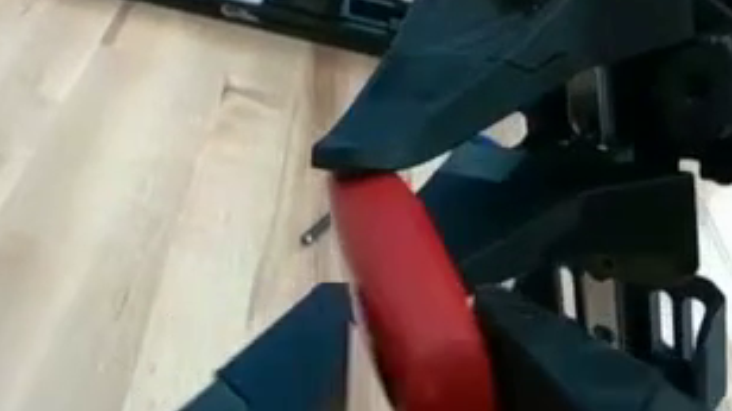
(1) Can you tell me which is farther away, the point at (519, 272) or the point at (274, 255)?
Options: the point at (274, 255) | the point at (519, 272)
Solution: the point at (274, 255)
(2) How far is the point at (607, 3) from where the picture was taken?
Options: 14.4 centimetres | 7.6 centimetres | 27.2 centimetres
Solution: 14.4 centimetres
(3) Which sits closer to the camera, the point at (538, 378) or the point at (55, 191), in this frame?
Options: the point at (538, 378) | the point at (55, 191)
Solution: the point at (538, 378)
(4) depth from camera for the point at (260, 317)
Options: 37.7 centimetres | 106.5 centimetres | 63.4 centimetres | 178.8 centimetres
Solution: 37.7 centimetres
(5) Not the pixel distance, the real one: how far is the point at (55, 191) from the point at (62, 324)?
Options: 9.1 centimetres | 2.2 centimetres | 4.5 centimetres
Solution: 9.1 centimetres
